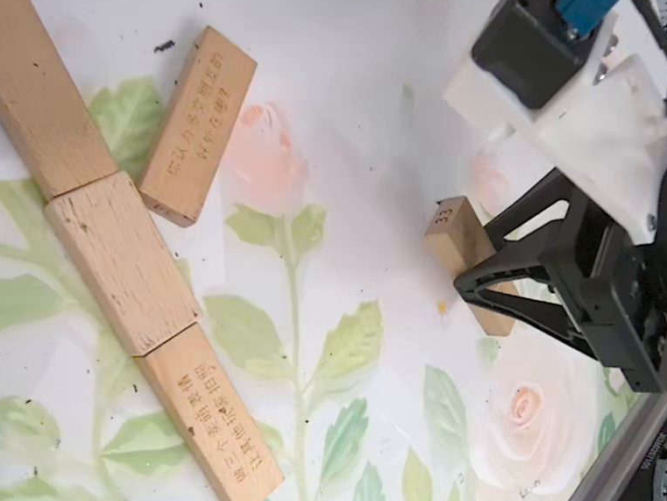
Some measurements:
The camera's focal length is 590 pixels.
> longest dimension the wooden block seen at (x=217, y=76)
(in inches)
Approx. 3.0 in
> the depth at the wooden block seen at (x=217, y=76) in inches?
Approx. 9.7 in
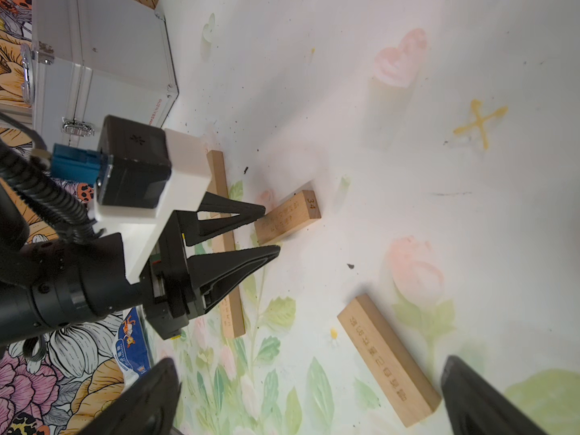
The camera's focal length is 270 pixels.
> the depth at the wooden block seen at (x=413, y=397) in inches?
Approx. 6.5 in
